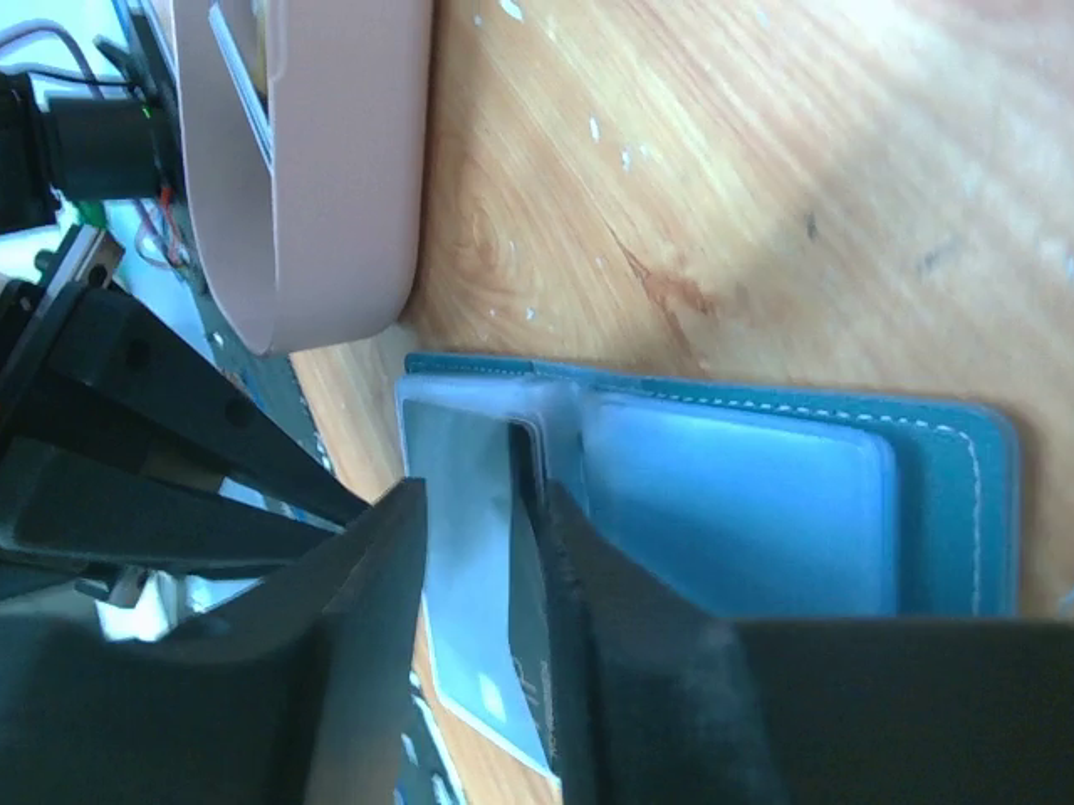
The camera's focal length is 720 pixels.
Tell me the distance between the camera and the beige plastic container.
18.0 centimetres
